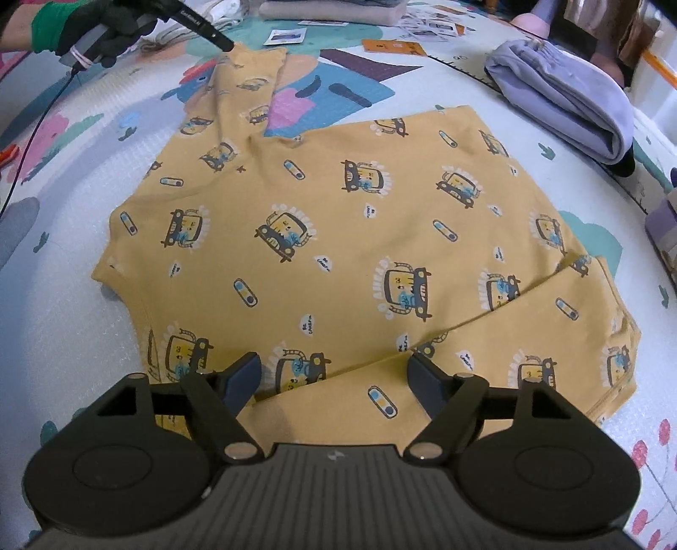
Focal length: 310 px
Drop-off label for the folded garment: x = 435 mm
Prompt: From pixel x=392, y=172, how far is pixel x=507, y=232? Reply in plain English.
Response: Around 0.093 meters.

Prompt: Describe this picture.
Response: A yellow patterned garment is spread on a colorful mat in front of a black gripper, with a gloved hand holding a tool, a folded purple cloth and some cards around it.

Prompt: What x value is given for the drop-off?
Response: 435 mm

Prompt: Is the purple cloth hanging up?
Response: No, it is folded and lying on the mat.

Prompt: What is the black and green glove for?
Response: It is worn to cover and protect a hand.

